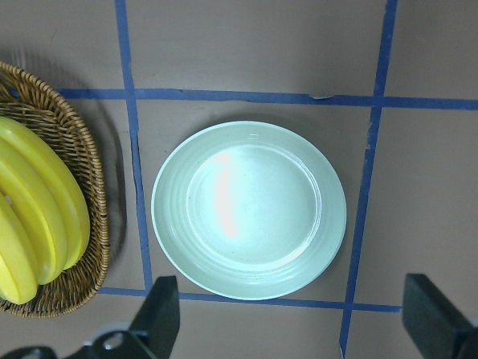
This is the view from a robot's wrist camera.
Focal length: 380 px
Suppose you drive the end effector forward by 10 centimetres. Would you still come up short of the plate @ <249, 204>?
Yes.

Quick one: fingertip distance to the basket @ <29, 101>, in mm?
Roughly 339 millimetres.

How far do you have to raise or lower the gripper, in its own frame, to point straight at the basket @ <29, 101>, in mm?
The gripper should go 83 millimetres up.

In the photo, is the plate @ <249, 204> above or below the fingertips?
The plate @ <249, 204> appears above the fingertips in the photo.

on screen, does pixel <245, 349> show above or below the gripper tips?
In the picture, pixel <245, 349> is below the gripper tips.

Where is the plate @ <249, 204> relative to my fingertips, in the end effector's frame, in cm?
Go 3.1 centimetres to the left, 2.3 centimetres down and 23.3 centimetres forward.

